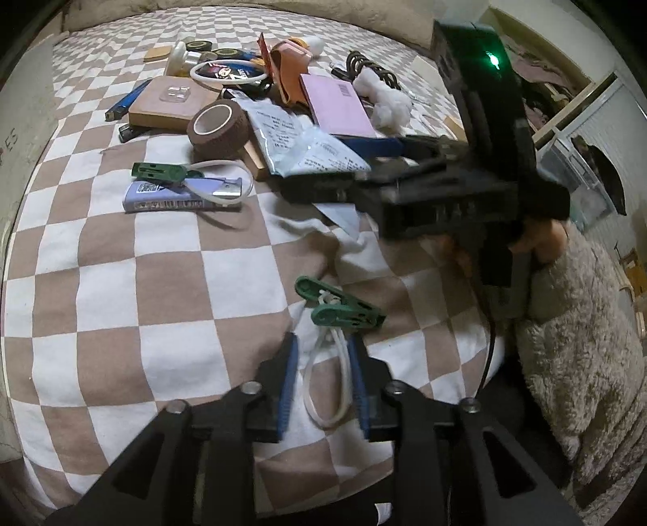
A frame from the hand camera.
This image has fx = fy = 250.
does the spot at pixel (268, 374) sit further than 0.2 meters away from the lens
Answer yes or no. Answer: no
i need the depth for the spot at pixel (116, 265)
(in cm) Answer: 10.0 centimeters
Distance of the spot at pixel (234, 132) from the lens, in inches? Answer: 5.4 inches
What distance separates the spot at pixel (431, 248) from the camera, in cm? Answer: 18.1 centimeters
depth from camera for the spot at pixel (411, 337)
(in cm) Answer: 14.2 centimeters
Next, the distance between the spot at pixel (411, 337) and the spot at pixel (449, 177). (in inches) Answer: 3.7 inches
